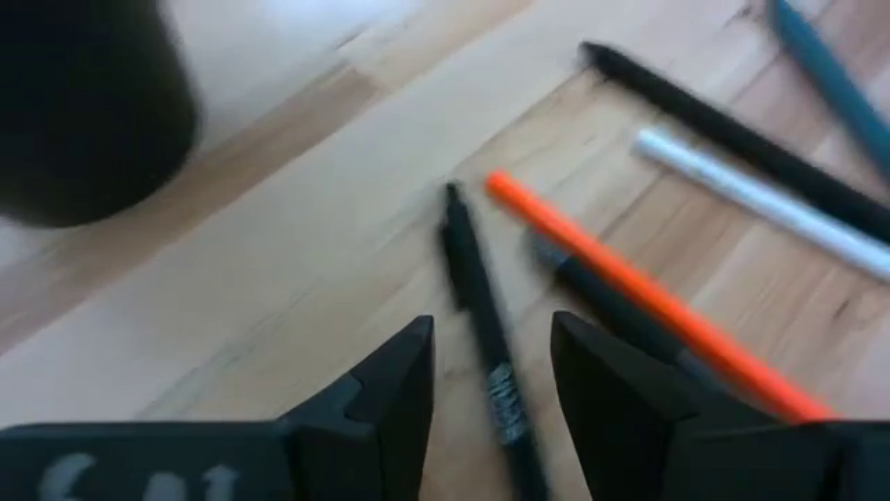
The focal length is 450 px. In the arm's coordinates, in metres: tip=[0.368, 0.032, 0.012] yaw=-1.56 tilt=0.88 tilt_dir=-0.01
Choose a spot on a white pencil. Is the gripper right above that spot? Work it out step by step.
White pencil: at (823, 230)
Spot straight below the gripper: (483, 359)
Error right in the picture ~ 0.111 m
Error up in the picture ~ 0.041 m
Picture right, in the arm's axes = (cos(yaw), sin(yaw)) = (cos(-1.56), sin(-1.56)) = (0.011, -1.000)
Picture up, in the arm's axes = (-sin(yaw), cos(yaw)) = (1.000, 0.011)
Move = error right * picture right + error up * picture up = 0.111 * (0.011, -1.000) + 0.041 * (1.000, 0.011) = (0.042, -0.111) m
Goal = tip + move = (0.368, 0.032) + (0.042, -0.111) = (0.410, -0.079) m
Distance to move = sqrt(0.042**2 + (-0.111)**2) = 0.119 m
Lined up (within 0.02 m)? 0.119 >= 0.02, so no
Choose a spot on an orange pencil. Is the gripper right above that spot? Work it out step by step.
Orange pencil: at (746, 370)
Spot straight below the gripper: (483, 359)
Error right in the picture ~ 0.072 m
Error up in the picture ~ -0.004 m
Picture right, in the arm's axes = (cos(yaw), sin(yaw)) = (cos(-1.56), sin(-1.56)) = (0.011, -1.000)
Picture up, in the arm's axes = (-sin(yaw), cos(yaw)) = (1.000, 0.011)
Move = error right * picture right + error up * picture up = 0.072 * (0.011, -1.000) + (-0.004) * (1.000, 0.011) = (-0.003, -0.072) m
Goal = tip + move = (0.368, 0.032) + (-0.003, -0.072) = (0.365, -0.040) m
Distance to move = sqrt((-0.003)**2 + (-0.072)**2) = 0.072 m
Lined up (within 0.02 m)? 0.072 >= 0.02, so no
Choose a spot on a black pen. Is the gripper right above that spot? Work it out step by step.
Black pen: at (470, 285)
Spot straight below the gripper: (483, 359)
Error right in the picture ~ -0.003 m
Error up in the picture ~ 0.023 m
Picture right, in the arm's axes = (cos(yaw), sin(yaw)) = (cos(-1.56), sin(-1.56)) = (0.011, -1.000)
Picture up, in the arm's axes = (-sin(yaw), cos(yaw)) = (1.000, 0.011)
Move = error right * picture right + error up * picture up = -0.003 * (0.011, -1.000) + 0.023 * (1.000, 0.011) = (0.023, 0.003) m
Goal = tip + move = (0.368, 0.032) + (0.023, 0.003) = (0.391, 0.035) m
Distance to move = sqrt(0.023**2 + 0.003**2) = 0.023 m
Lined up (within 0.02 m)? 0.023 >= 0.02, so no
